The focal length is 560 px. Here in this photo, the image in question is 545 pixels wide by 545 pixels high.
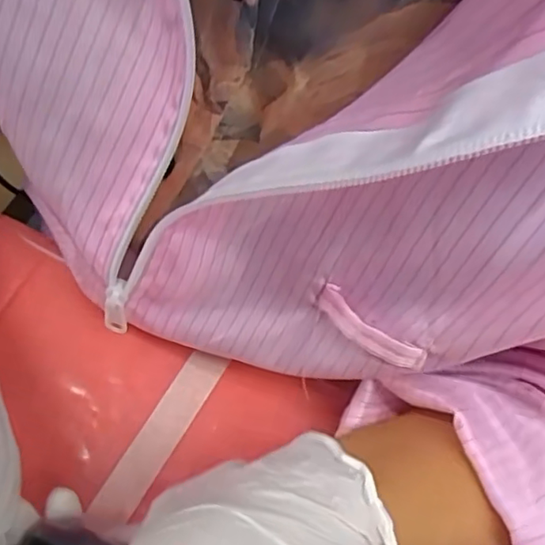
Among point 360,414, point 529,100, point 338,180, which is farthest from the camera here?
point 360,414

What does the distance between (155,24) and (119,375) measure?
0.16 meters

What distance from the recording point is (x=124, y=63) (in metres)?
0.21

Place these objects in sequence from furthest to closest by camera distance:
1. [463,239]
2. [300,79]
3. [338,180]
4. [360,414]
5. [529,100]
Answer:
[360,414]
[300,79]
[463,239]
[338,180]
[529,100]

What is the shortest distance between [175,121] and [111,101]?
2.6cm

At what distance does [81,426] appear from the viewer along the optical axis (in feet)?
0.86

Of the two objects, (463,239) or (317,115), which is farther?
(317,115)

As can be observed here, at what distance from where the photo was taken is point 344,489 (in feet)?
0.58

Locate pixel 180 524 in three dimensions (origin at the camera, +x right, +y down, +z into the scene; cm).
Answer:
(-2.6, 7.3, 15.0)

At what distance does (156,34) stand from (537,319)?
6.07 inches

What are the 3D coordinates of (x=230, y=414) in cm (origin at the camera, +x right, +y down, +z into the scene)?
(-2.2, 7.3, 28.1)

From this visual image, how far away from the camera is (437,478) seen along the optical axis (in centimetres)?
21.3

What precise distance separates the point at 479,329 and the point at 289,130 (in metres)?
0.10

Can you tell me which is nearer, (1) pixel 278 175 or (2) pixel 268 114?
(1) pixel 278 175

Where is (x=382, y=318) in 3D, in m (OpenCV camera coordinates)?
(0.038, 0.019, 0.217)

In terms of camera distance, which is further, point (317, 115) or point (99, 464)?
point (99, 464)

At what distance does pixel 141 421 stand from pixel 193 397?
0.098 feet

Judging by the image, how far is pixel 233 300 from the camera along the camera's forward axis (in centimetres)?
24.3

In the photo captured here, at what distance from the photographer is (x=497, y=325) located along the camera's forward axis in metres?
0.18

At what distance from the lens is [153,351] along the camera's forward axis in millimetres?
292

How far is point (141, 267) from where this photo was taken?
221 mm

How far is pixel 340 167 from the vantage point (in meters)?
0.16

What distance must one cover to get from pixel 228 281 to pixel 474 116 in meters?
0.12
